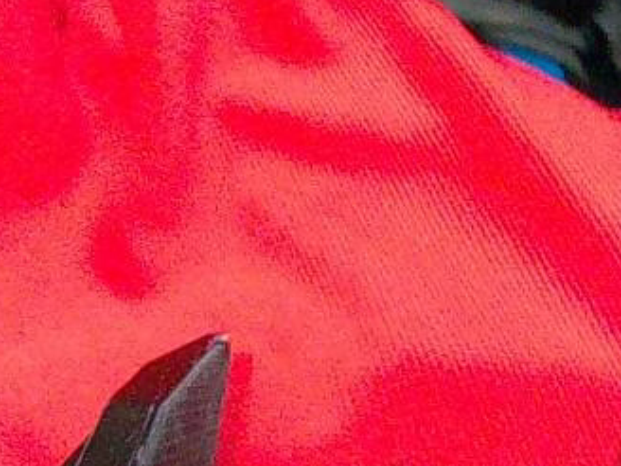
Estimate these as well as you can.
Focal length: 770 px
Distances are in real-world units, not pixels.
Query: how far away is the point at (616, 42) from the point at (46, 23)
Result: 11.5 centimetres
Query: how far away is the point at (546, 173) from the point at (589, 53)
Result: 5.9 centimetres
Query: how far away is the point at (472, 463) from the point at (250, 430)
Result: 3.4 centimetres
